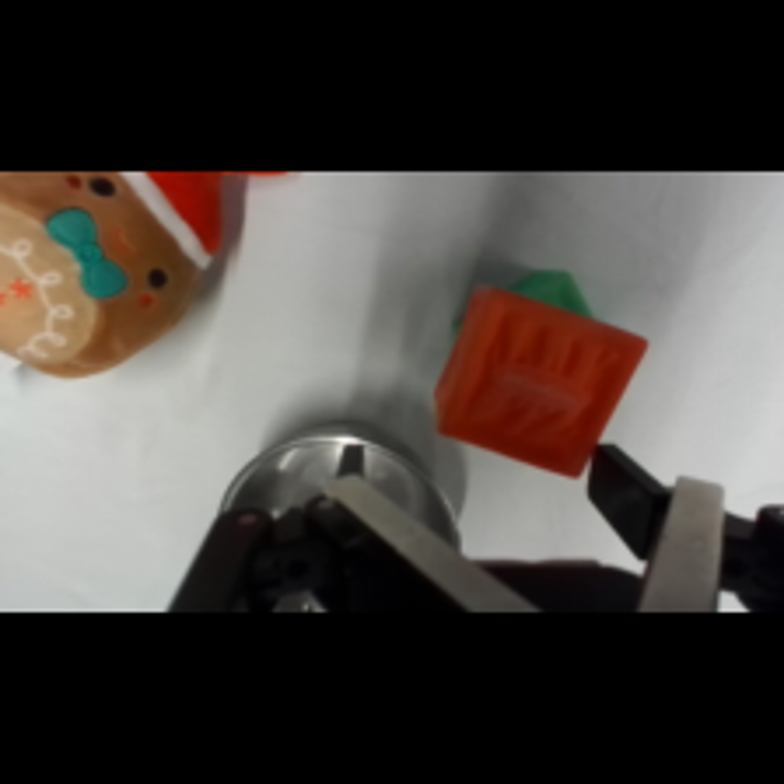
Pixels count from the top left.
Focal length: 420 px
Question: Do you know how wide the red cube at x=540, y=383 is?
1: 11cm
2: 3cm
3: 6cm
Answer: 3: 6cm

